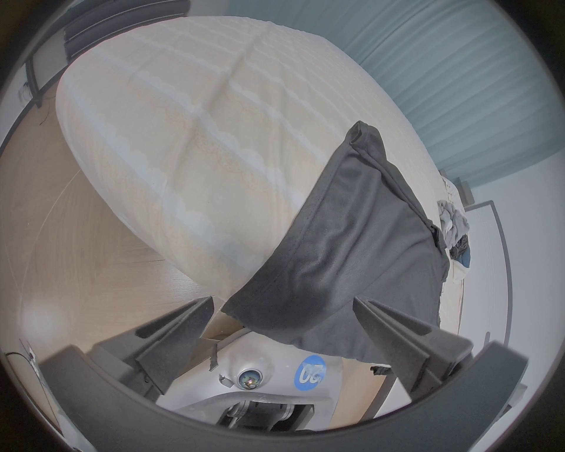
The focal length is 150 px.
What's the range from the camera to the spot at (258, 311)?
Approximately 11.9 centimetres.
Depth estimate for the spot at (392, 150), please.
Approximately 31.4 centimetres.
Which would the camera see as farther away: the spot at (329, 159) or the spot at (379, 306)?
The spot at (329, 159).
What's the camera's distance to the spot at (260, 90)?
Approximately 15.5 centimetres.
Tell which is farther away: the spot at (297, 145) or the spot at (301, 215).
The spot at (297, 145).
